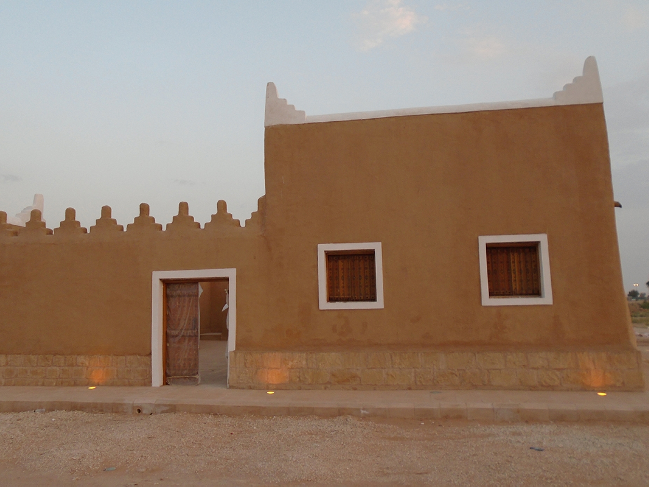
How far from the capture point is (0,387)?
8646 millimetres

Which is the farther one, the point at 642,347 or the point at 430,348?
the point at 642,347

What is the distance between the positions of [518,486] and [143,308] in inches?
250

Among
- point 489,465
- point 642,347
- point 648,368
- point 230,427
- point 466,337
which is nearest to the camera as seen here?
point 489,465

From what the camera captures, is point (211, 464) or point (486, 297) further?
point (486, 297)

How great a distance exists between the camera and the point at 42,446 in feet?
19.9

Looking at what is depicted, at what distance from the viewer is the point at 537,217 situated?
26.9 feet

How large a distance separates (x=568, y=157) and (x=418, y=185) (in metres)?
2.36

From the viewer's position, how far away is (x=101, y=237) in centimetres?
891

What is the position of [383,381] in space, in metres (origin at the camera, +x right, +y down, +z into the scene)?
(0.91, 2.15, 8.03)

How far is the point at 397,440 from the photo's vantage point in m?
6.12

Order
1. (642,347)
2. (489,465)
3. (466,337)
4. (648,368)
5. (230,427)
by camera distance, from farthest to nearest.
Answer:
(642,347) > (648,368) > (466,337) > (230,427) > (489,465)

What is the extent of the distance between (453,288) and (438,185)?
1662 mm

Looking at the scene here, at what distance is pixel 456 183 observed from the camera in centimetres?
836

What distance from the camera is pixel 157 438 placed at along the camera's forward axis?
20.4ft

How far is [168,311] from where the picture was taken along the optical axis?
29.3 feet

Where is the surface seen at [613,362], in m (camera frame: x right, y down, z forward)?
(4.24, 1.75, 7.78)

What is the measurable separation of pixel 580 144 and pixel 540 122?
27.4 inches

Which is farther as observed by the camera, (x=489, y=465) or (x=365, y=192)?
(x=365, y=192)

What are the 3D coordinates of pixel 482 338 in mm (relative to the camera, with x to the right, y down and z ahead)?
(2428, 1467, 8040)

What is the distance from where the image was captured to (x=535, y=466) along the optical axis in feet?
16.9

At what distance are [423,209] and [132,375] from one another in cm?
562

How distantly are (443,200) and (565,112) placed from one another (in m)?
2.37
